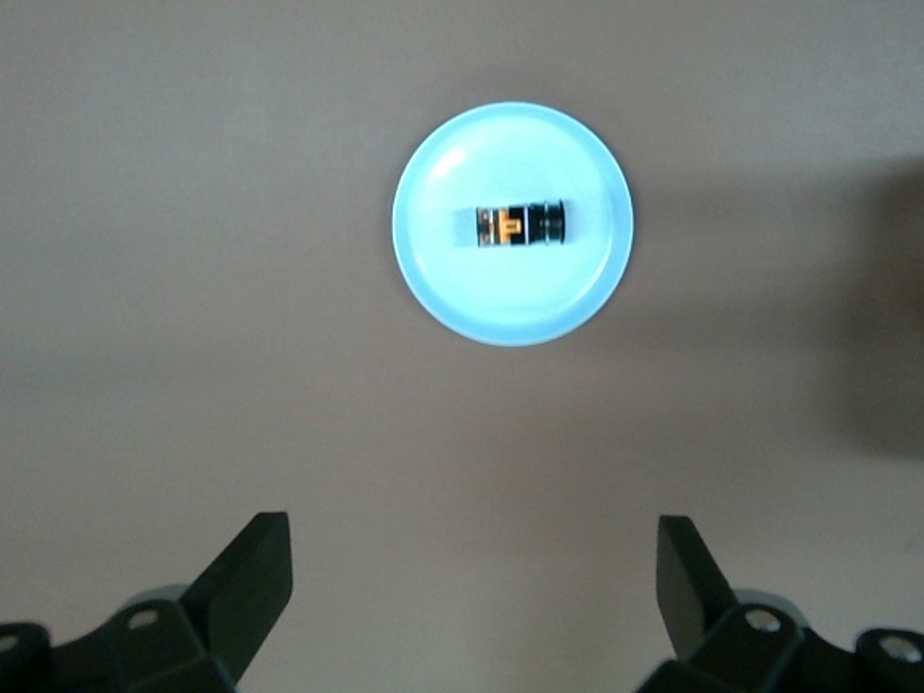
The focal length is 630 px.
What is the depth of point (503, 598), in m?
0.57
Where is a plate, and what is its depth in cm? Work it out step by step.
Pixel: (509, 305)
Opposite edges: (512, 102), (512, 345)
Span in pixels = 345 - 102 = 243 px
Actual span ≈ 18.8 cm
Distance from the camera = focal length · actual span / span in pixels = 630 · 18.8 / 243 = 48.7 cm
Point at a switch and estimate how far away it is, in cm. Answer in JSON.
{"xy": [519, 224], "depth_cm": 46.0}
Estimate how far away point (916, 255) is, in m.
0.50
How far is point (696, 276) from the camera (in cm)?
50.6
